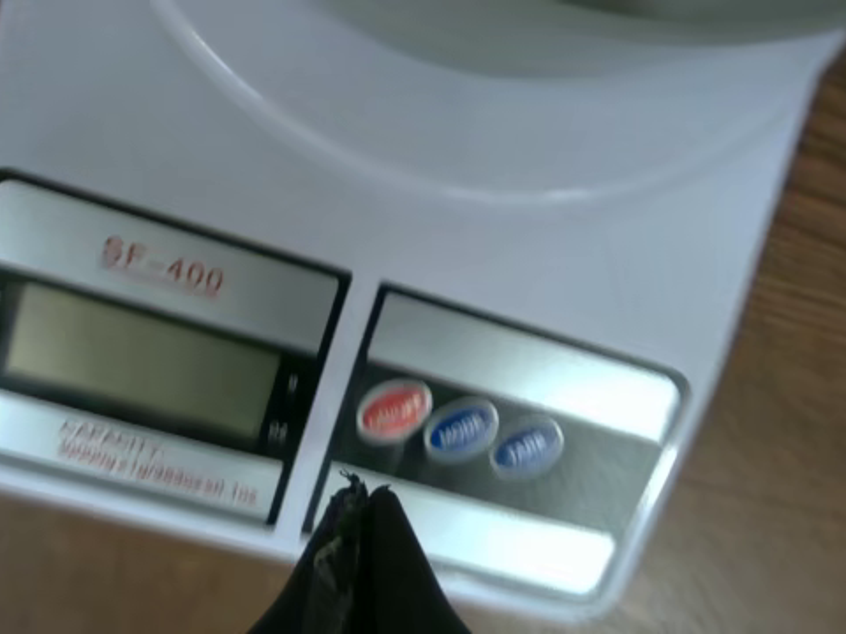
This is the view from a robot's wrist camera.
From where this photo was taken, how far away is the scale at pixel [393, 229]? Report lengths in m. The scale at pixel [393, 229] has a depth from the camera of 0.110 m.
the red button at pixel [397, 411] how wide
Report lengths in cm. The width of the red button at pixel [397, 411] is 1.4 cm.
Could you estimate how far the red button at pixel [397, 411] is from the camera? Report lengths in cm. From the viewpoint of this photo, the red button at pixel [397, 411] is 11.6 cm away.
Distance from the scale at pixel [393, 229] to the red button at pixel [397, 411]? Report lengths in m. The scale at pixel [393, 229] lies at a distance from the red button at pixel [397, 411] of about 0.036 m.
